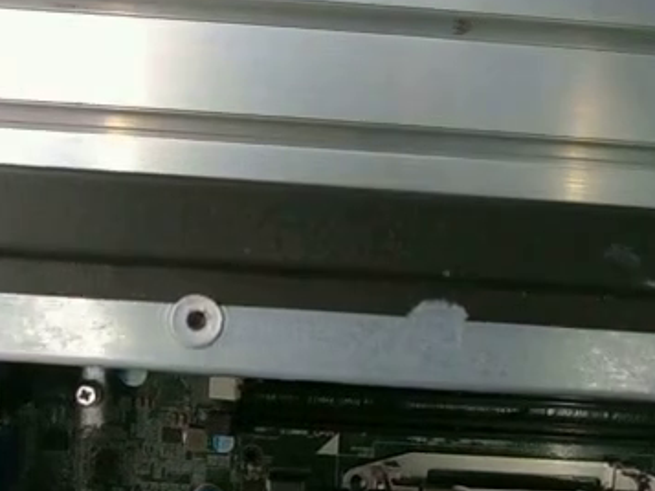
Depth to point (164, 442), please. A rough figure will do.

~21 cm

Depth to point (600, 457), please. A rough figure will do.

~22 cm

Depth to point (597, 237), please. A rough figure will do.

~7 cm

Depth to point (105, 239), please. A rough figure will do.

~7 cm

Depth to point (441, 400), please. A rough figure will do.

~22 cm

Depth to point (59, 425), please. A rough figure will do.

~21 cm

